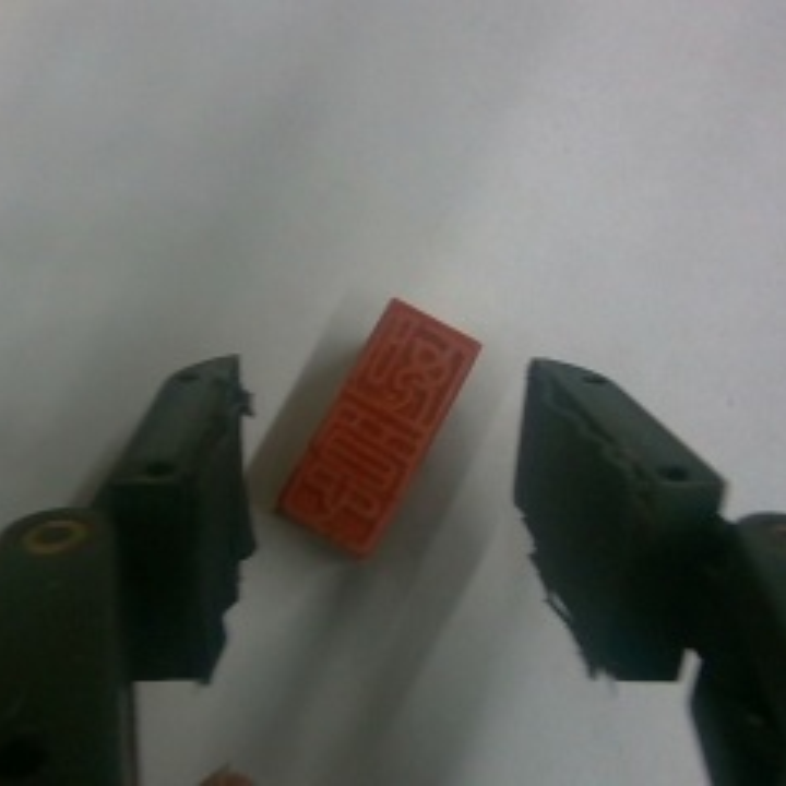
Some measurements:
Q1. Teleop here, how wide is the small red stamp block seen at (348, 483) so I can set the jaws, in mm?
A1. 15 mm

